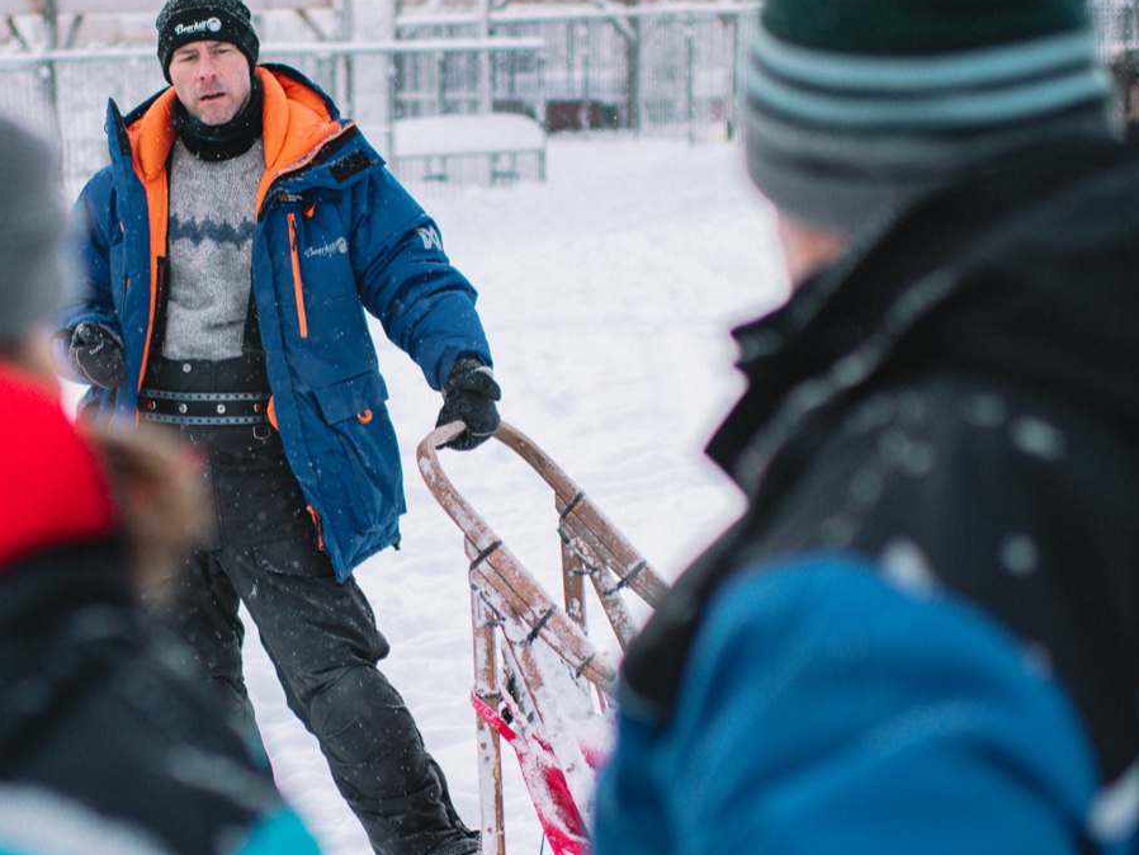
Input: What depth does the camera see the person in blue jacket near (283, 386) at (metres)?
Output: 3.145 m
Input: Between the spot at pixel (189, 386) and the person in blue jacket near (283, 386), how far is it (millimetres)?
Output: 188 mm
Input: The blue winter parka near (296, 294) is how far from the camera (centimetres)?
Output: 313.6 cm
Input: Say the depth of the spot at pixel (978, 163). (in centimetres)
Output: 125.1 cm
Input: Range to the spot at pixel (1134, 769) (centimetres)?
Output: 114.7 cm
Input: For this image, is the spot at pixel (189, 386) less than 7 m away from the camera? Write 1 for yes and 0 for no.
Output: 1
